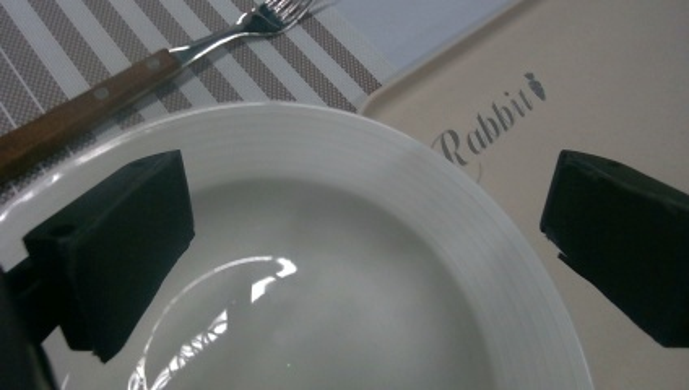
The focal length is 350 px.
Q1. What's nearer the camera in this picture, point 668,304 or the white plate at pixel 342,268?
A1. point 668,304

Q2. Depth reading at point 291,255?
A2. 14.9 cm

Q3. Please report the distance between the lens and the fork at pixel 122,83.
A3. 16.4 cm

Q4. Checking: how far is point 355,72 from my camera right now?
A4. 20.0 cm

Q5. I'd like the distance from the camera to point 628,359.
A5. 15.6 cm

